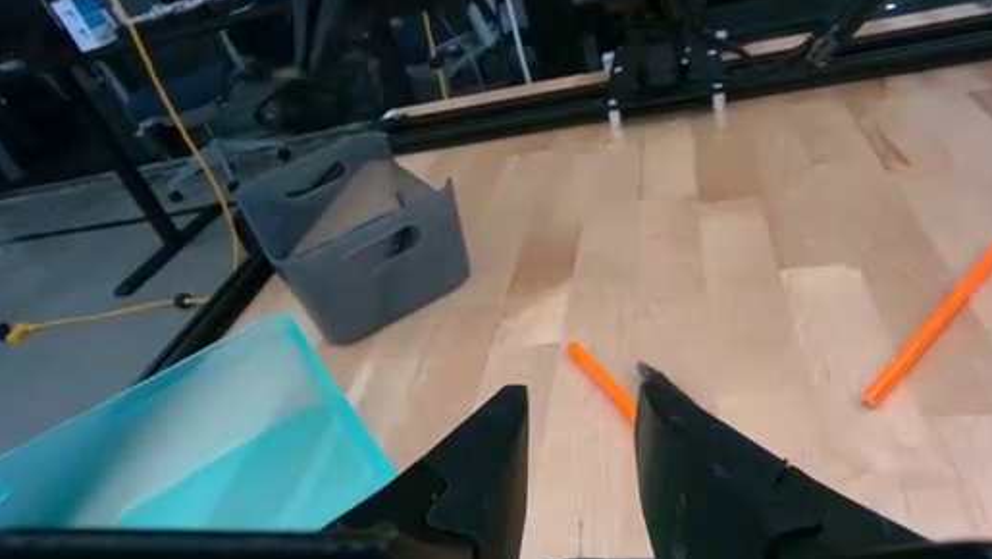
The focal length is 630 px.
(1) left or right of the gripper, the orange pencil at pixel (969, 284)?
Solution: right
(2) Along the approach axis, how far is the teal bin at pixel (234, 446) ahead of the jaws in centimetres?
Solution: 24.9 centimetres
(3) The gripper tips — how far from the grey bin at pixel (365, 270) in centimetres?
Solution: 34.5 centimetres
(4) Compared with the jaws, is the teal bin at pixel (234, 446) on the left or the right?
Solution: left
(5) How far in front of the end effector tip, along its axis, is the orange pencil at pixel (969, 284) in centimetres?
Solution: 24.1 centimetres
